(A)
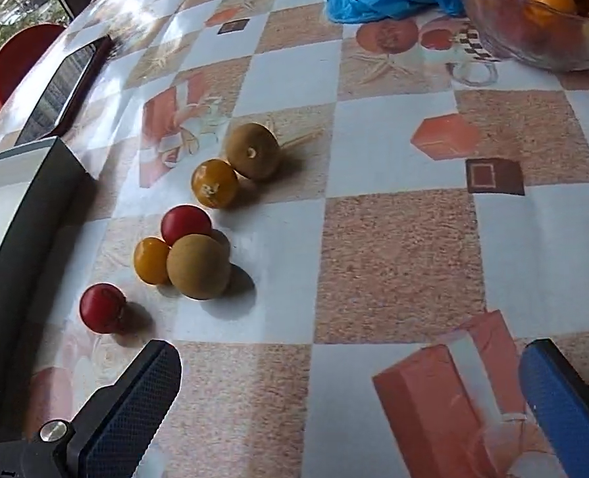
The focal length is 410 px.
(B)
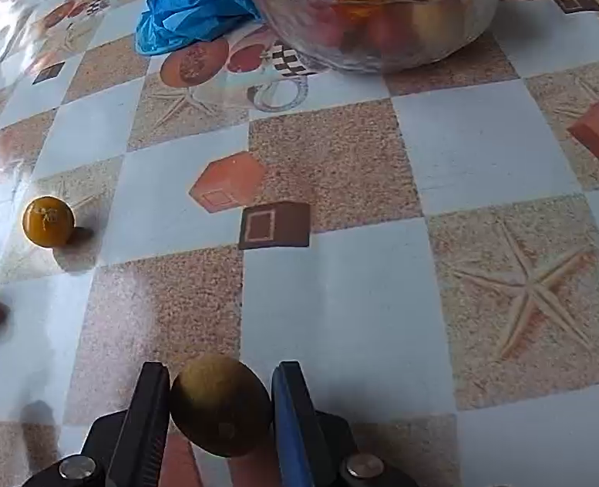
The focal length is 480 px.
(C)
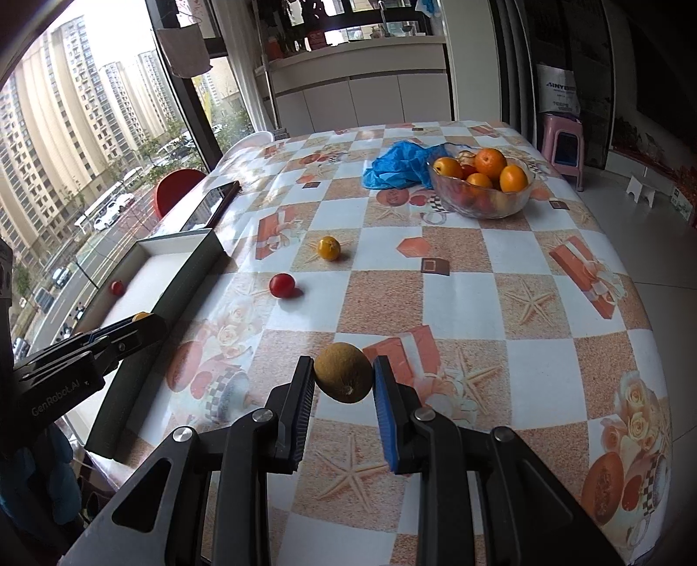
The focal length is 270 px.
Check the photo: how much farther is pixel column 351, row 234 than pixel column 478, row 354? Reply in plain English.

The depth of pixel column 351, row 234 exceeds that of pixel column 478, row 354 by 0.11 m.

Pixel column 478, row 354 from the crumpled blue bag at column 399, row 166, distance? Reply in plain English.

The distance separating pixel column 478, row 354 and the crumpled blue bag at column 399, row 166 is roughly 0.26 m.

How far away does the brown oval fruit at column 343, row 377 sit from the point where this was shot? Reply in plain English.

The camera depth at the brown oval fruit at column 343, row 377 is 0.11 m.

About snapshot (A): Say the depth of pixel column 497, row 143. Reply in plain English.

The camera sees pixel column 497, row 143 at a depth of 0.17 m.

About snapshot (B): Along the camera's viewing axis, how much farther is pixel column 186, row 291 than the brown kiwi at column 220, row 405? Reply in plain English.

Behind the brown kiwi at column 220, row 405, at a greater camera distance, sits pixel column 186, row 291, by 0.05 m.

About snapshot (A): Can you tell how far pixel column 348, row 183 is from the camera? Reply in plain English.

The estimated depth of pixel column 348, row 183 from the camera is 0.18 m.

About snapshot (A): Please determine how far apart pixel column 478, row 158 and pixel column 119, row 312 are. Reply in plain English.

The estimated distance from pixel column 119, row 312 to pixel column 478, row 158 is 0.18 m.

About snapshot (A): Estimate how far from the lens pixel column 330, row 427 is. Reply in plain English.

The depth of pixel column 330, row 427 is 0.13 m.

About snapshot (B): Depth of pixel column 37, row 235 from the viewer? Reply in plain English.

Along the camera's viewing axis, pixel column 37, row 235 is 0.18 m out.

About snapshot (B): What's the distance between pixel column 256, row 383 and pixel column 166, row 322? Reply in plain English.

The Euclidean distance from pixel column 256, row 383 to pixel column 166, row 322 measures 0.05 m.

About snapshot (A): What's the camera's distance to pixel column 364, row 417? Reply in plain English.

Seen from the camera, pixel column 364, row 417 lies at a depth of 0.13 m.

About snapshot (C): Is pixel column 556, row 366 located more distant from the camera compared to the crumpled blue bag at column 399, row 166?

No

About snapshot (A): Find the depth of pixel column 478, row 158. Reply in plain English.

Relative to the camera, pixel column 478, row 158 sits at a depth of 0.17 m.

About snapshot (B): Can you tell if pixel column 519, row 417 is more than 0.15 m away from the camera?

No

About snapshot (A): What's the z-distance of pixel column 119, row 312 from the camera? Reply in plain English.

Relative to the camera, pixel column 119, row 312 sits at a depth of 0.17 m.

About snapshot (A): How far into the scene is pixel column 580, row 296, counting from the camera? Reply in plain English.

The depth of pixel column 580, row 296 is 0.12 m.

